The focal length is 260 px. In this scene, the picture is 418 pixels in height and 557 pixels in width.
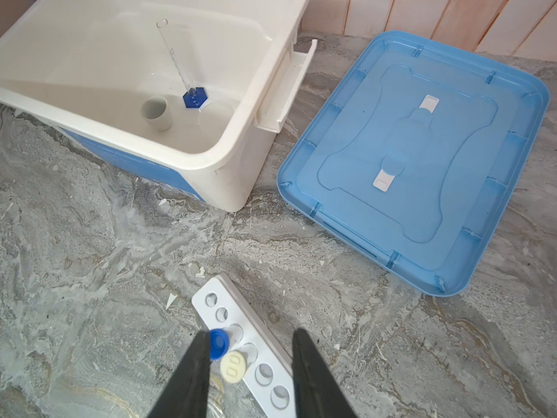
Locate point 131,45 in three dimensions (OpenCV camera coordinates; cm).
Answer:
(-24.6, -25.6, 39.6)

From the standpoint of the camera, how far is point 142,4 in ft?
1.123

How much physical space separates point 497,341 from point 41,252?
1.911 ft

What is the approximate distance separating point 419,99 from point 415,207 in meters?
0.162

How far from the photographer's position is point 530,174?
0.362 meters

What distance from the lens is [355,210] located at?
1.144 ft

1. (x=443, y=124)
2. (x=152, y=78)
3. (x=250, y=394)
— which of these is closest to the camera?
(x=250, y=394)

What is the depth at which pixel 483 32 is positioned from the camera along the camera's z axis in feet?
1.351

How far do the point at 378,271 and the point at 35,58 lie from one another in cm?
49.3

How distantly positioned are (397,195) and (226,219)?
8.92 inches

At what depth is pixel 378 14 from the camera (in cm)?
42.5

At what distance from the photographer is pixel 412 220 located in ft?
1.122

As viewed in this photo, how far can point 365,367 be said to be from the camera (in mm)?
297

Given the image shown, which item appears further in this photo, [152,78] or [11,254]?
[152,78]

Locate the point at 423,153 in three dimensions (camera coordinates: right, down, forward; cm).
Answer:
(19.3, -7.1, 37.1)

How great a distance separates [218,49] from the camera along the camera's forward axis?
36.3cm

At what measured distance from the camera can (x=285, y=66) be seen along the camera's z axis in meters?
0.234

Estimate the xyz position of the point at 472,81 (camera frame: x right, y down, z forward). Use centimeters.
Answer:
(28.1, -17.6, 40.7)

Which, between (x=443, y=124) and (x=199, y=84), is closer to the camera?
(x=443, y=124)

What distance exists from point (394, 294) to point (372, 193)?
0.385 feet

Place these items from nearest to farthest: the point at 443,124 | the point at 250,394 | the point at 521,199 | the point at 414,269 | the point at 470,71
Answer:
the point at 250,394, the point at 414,269, the point at 521,199, the point at 443,124, the point at 470,71

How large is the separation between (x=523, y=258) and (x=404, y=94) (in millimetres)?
243

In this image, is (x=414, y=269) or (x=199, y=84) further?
(x=199, y=84)
